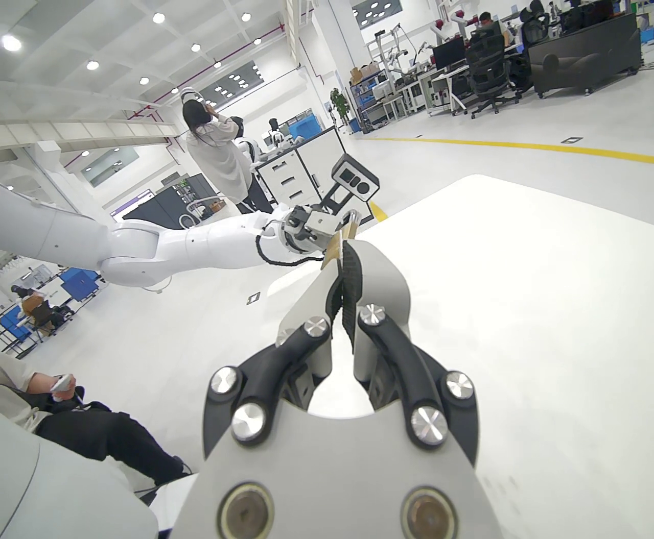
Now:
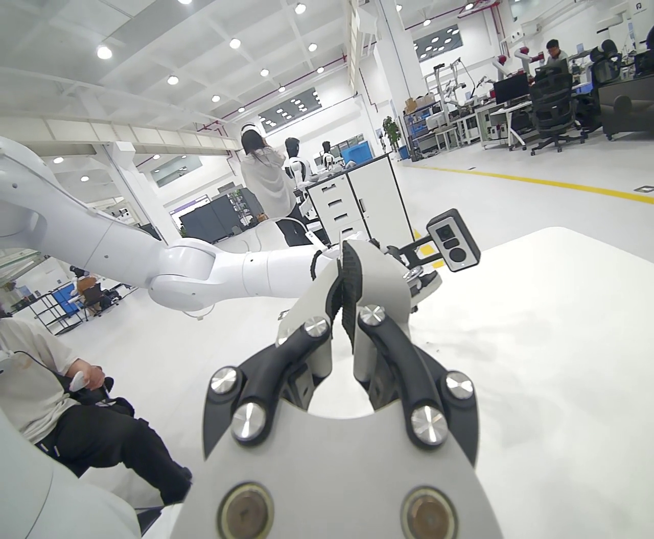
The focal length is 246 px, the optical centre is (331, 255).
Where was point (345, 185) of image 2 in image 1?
[296, 161]
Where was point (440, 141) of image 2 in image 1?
[388, 111]
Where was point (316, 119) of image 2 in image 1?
[259, 96]
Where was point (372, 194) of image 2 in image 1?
[324, 168]
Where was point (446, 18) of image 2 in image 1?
out of view
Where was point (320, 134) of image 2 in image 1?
[265, 112]
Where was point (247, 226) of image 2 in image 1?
[200, 218]
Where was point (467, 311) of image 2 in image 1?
[403, 256]
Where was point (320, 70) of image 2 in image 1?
[257, 42]
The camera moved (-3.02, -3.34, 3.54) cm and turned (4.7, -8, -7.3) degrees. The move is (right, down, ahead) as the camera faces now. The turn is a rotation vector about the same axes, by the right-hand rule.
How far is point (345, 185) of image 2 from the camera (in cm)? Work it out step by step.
Same point in image 1: (296, 161)
Lens distortion: small
Without the rotation = (296, 161) rotated by (-4.7, 8, 7.3) degrees = (342, 183)
Shift in x = 342 - 345 = -3 px, too small to triangulate
Depth ≈ 191.6 cm
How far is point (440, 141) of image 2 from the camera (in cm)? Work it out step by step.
Same point in image 1: (388, 111)
Lens distortion: small
Without the rotation = (388, 111) rotated by (-4.7, 8, 7.3) degrees = (439, 141)
Shift in x = 439 - 440 = -1 px, too small to triangulate
Depth ≈ 559.6 cm
